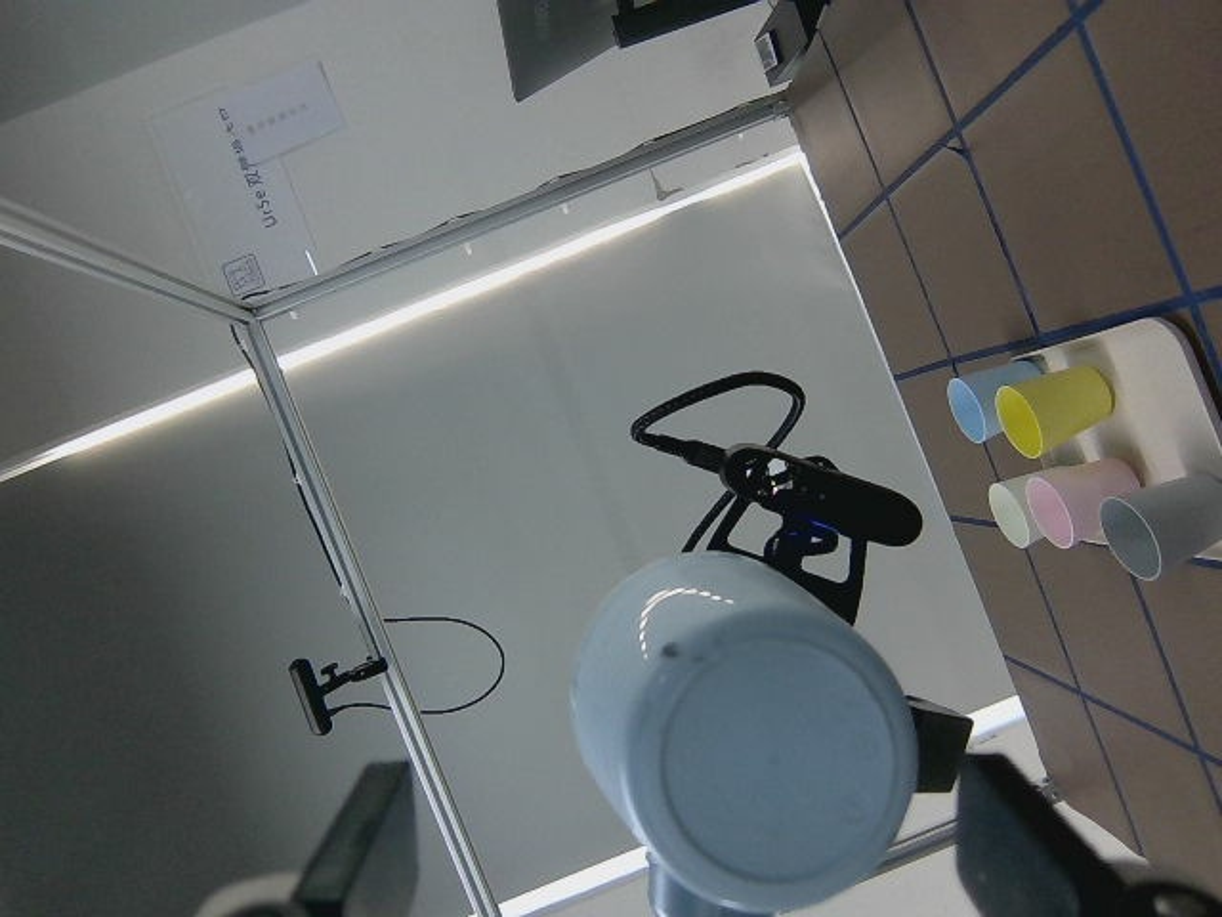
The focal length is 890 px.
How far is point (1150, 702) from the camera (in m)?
1.006
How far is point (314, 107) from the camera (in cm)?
268.1
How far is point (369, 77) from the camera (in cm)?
267.4
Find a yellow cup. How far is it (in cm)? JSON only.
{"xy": [1045, 409], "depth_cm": 84.1}
